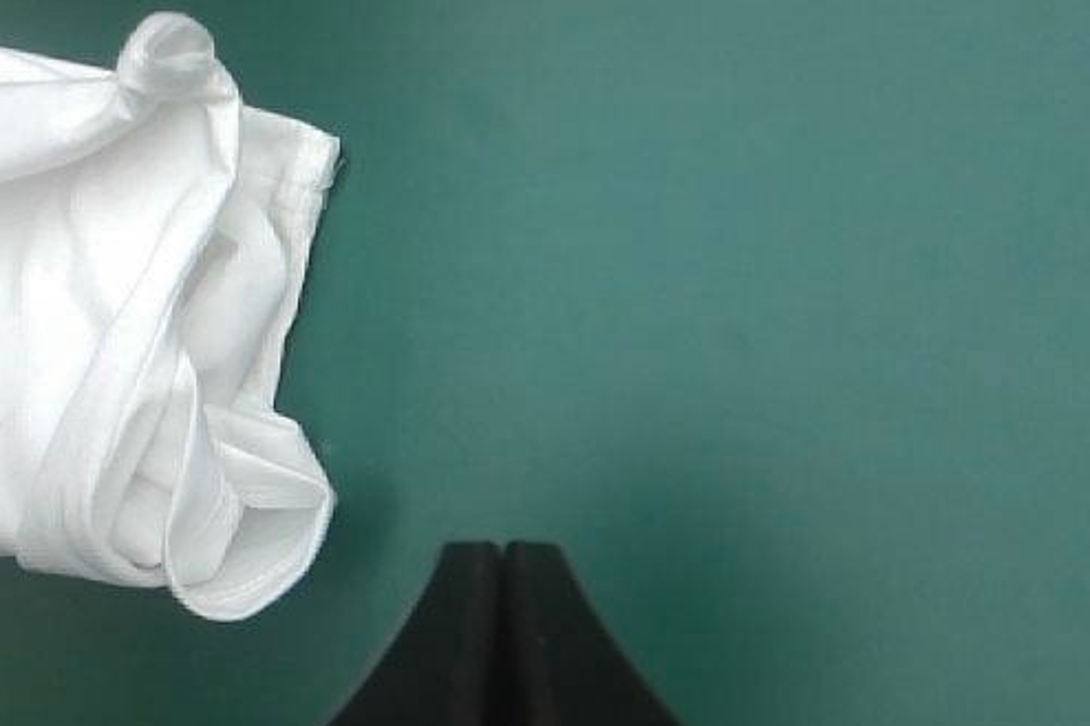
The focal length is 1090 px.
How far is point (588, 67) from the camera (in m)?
0.30
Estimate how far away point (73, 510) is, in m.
0.29
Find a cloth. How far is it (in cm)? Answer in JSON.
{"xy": [45, 254], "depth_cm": 31.4}
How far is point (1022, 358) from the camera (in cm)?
27.1
